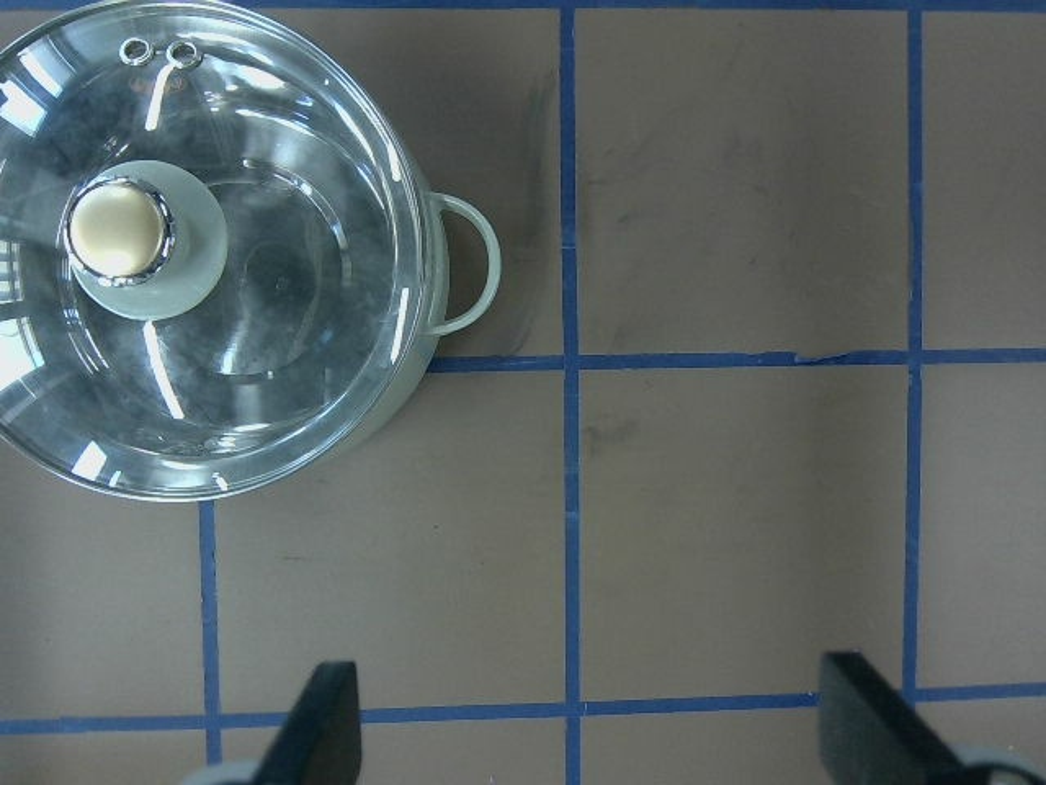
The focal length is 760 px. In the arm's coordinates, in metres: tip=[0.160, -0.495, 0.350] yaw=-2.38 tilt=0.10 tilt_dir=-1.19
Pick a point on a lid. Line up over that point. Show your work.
Lid: at (154, 360)
Going straight down, the gripper lands at: (527, 480)
Offset right in the image ≈ -0.213 m
Offset up in the image ≈ 0.081 m
Image right, in the arm's axes = (cos(yaw), sin(yaw)) = (cos(-2.38), sin(-2.38)) = (-0.724, -0.690)
Image up, in the arm's axes = (-sin(yaw), cos(yaw)) = (0.690, -0.724)
Move = offset right × image right + offset up × image up = -0.213 × (-0.724, -0.690) + 0.081 × (0.690, -0.724) = (0.210, 0.088) m
New position = tip + move = (0.160, -0.495) + (0.210, 0.088) = (0.370, -0.407) m
Distance to move = √(0.210² + 0.088²) = 0.228 m
Lined up before the move (within 0.02 m)? 0.228 ≥ 0.02, so no
